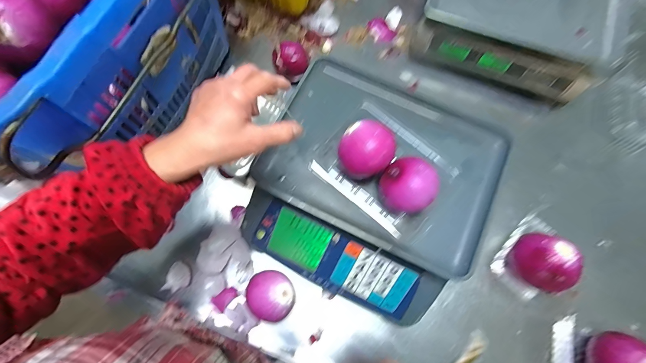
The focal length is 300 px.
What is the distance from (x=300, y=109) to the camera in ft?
1.514

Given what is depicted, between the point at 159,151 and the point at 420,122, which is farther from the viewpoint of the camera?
the point at 420,122

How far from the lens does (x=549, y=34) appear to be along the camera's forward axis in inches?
20.77

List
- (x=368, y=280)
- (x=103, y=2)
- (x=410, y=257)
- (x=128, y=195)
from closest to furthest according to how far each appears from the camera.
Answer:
(x=128, y=195)
(x=103, y=2)
(x=410, y=257)
(x=368, y=280)

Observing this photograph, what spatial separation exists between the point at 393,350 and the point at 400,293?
0.115 meters

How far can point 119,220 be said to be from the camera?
0.846 ft

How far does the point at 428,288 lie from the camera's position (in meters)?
0.434

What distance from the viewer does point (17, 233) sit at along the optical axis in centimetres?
24.0

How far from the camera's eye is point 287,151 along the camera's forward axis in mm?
442

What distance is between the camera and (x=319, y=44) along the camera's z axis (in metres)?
0.621

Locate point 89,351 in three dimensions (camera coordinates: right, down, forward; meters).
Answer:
(-0.174, 0.126, 0.220)

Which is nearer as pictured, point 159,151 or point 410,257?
point 159,151

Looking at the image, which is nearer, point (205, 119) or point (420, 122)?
point (205, 119)

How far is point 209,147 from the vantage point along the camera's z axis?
0.275m

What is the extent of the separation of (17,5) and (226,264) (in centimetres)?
42.2

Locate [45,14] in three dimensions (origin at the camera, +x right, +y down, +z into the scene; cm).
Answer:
(-33.9, -20.4, 36.2)

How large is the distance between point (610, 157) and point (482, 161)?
1.310 ft

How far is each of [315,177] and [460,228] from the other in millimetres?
215

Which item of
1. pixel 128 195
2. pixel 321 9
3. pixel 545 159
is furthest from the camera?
pixel 321 9

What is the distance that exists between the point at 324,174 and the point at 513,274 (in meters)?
0.372

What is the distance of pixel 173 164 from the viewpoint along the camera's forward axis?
0.879ft

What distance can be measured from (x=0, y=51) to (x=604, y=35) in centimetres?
88.8

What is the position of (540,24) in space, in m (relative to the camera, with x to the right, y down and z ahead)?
(0.392, -0.282, 0.532)
